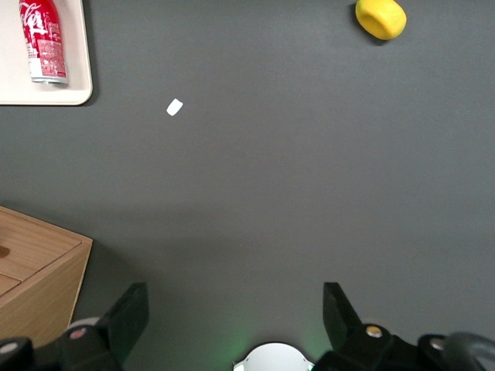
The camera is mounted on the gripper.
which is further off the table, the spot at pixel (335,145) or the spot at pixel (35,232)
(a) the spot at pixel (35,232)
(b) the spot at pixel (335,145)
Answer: (a) the spot at pixel (35,232)
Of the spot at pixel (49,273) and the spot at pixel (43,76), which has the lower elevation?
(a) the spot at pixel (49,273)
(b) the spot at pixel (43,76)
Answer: (b) the spot at pixel (43,76)
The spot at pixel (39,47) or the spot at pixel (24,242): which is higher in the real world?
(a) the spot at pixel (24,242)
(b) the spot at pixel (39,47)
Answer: (a) the spot at pixel (24,242)
